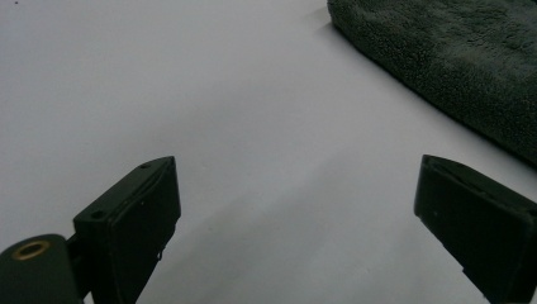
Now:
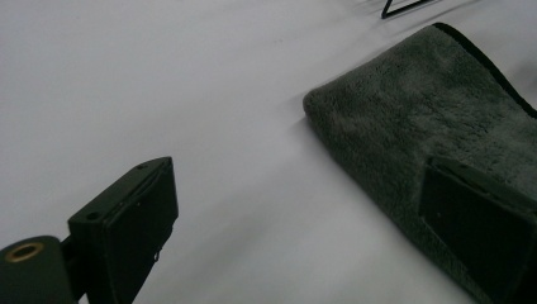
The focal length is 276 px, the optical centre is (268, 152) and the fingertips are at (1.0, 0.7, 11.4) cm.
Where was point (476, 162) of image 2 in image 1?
[491, 41]
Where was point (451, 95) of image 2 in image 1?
out of view
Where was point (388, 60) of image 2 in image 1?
out of view
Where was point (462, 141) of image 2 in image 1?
[477, 25]
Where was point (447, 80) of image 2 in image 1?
out of view
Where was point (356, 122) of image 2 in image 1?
[377, 14]
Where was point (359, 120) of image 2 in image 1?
[380, 13]
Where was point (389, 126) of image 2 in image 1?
[408, 13]
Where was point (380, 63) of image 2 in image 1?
out of view
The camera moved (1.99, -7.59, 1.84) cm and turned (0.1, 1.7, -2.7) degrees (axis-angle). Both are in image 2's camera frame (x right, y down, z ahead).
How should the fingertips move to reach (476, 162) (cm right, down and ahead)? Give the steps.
In image 1: (491, 41)
Lens distortion: small
With the camera's turn undone = (491, 41) rotated by (-0.1, -1.7, 2.7) degrees = (482, 54)
Parallax in y = 54 - 162 = -108 px
Pixels from centre = 54 - 152 = -98 px
Depth = (focal length * move down - pixels from centre * move ahead) / parallax = (276 * (-7.59) - (-98) * 1.84) / (-108) = (-2094.84 - (-180.32)) / (-108) = -1914.52 / (-108) = 17.7 cm
Right of the camera ≈ 13.5 cm
Down from the camera ≈ 0.7 cm
From the fingertips = (right, down, depth) - fingertips = (13.5, 0.7, 17.7) - (1.0, 0.7, 11.4) = (12.5, 0.0, 6.3) cm
If I closed now, would that point be between the fingertips? no
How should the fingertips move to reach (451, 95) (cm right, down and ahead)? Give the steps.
In image 1: out of view, so can't triangulate
Depth ≈ 19.7 cm
Right of the camera = (x - centre x) * depth / focal length = (451 - 268) * 19.7 / 276 = 13.1 cm
Down from the camera = (y - centre y) * depth / focal length = (95 - 152) * 19.7 / 276 = -4.1 cm
From the fingertips = (right, down, depth) - fingertips = (13.1, -4.1, 19.7) - (1.0, 0.7, 11.4) = (12.1, -4.8, 8.3) cm
If I closed now, would that point be between the fingertips? no
